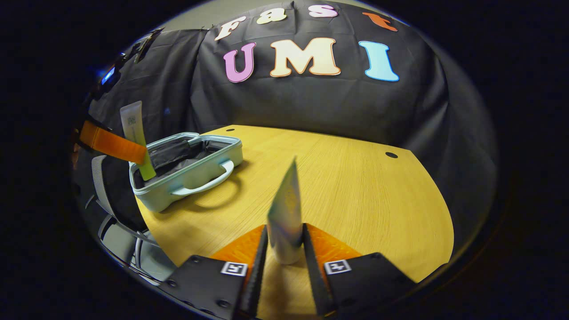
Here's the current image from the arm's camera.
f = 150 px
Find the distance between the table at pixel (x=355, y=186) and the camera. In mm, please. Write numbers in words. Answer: Three hundred eleven millimetres.
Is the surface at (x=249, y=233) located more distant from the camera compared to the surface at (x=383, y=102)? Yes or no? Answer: No.
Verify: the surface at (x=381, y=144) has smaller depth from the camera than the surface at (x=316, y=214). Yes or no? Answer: No.
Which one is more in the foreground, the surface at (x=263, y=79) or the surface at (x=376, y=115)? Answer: The surface at (x=376, y=115).
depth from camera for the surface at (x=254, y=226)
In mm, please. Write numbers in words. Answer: Two hundred twenty-four millimetres.
